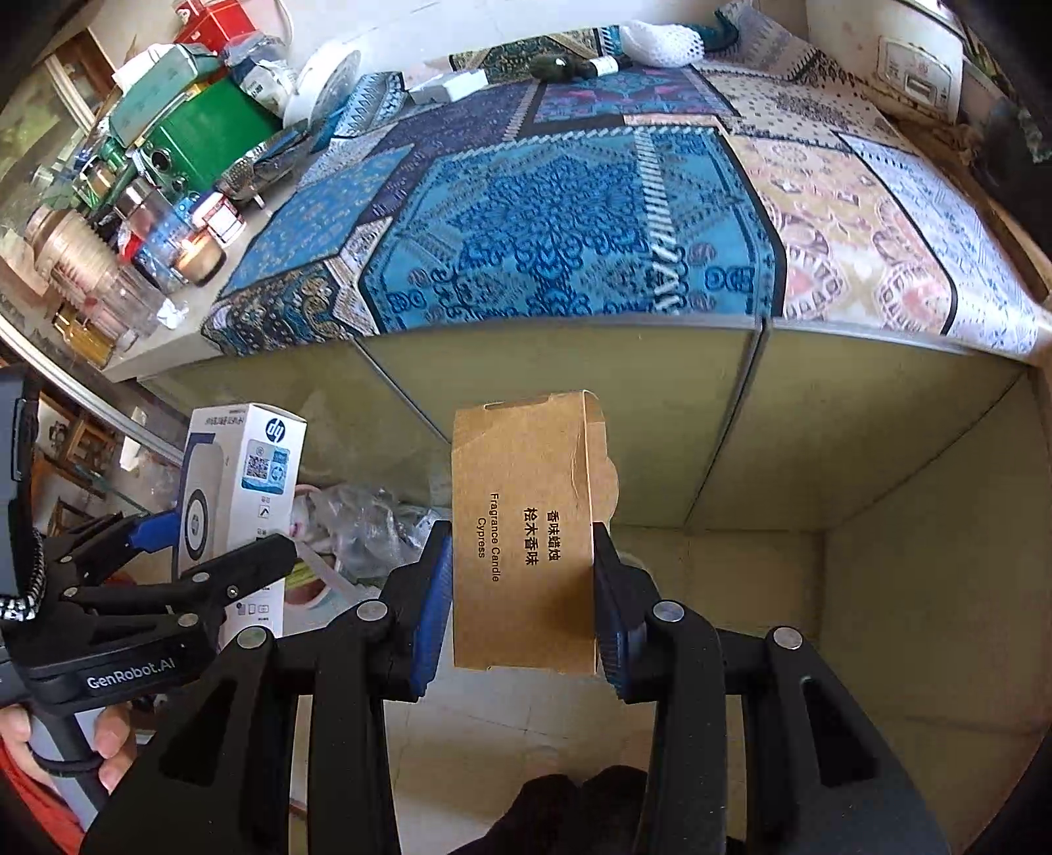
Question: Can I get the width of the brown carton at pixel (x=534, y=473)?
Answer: About 0.039 m.

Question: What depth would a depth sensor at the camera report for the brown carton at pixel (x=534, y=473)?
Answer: About 0.112 m.

